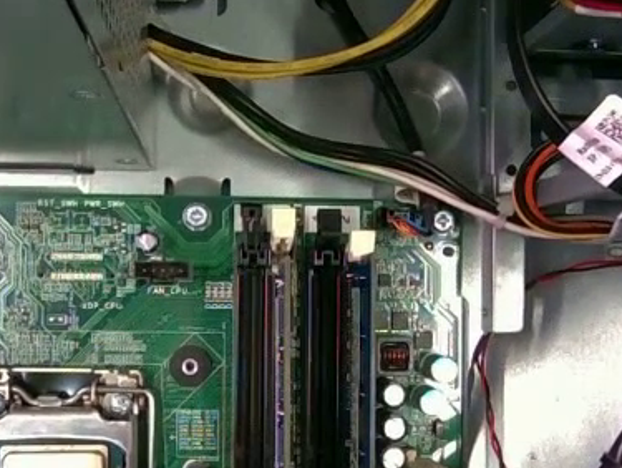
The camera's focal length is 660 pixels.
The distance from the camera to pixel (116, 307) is 18.5 centimetres.
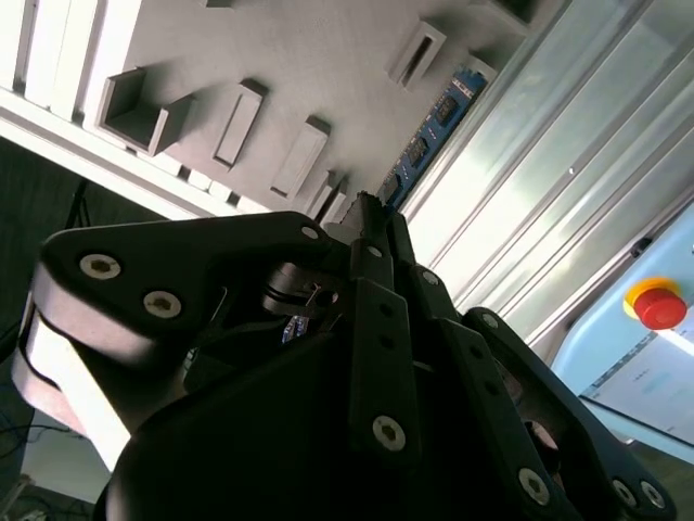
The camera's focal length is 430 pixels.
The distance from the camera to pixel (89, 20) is 26.5 centimetres.
